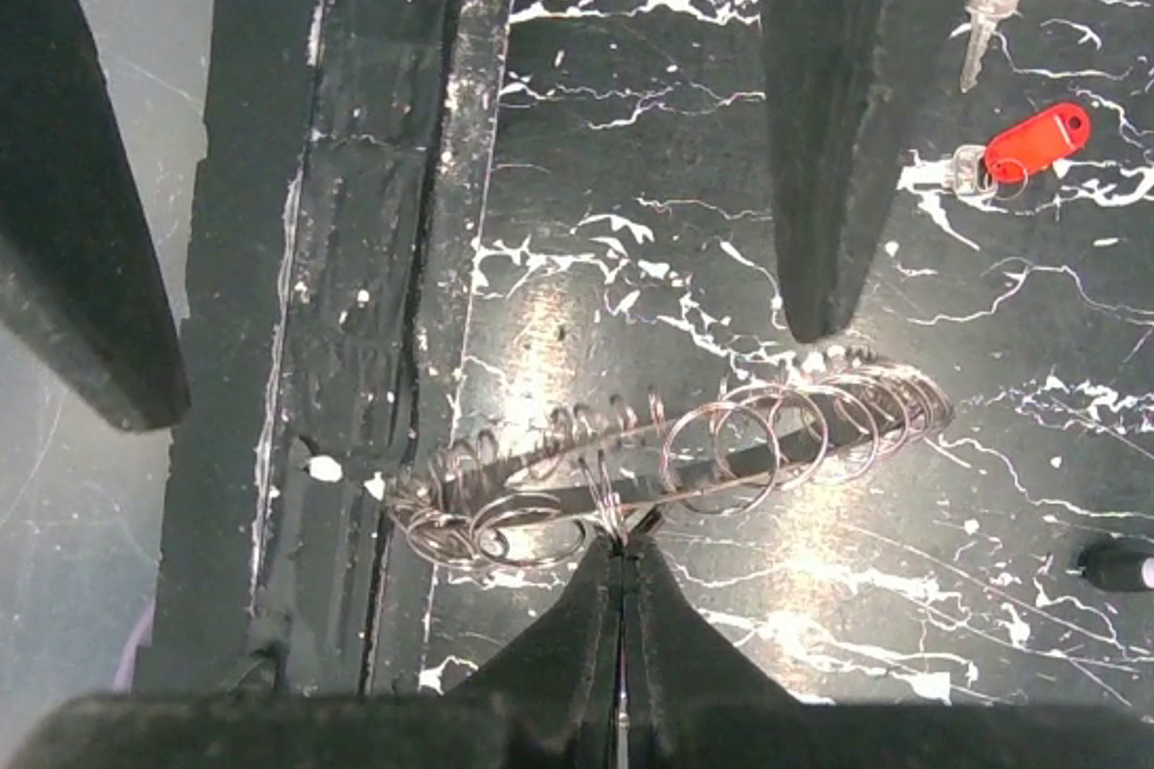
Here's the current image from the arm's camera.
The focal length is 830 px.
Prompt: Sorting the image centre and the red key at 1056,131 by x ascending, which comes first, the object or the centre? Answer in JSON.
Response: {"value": "the centre"}

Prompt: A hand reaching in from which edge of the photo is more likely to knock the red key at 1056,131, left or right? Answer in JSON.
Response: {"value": "right"}

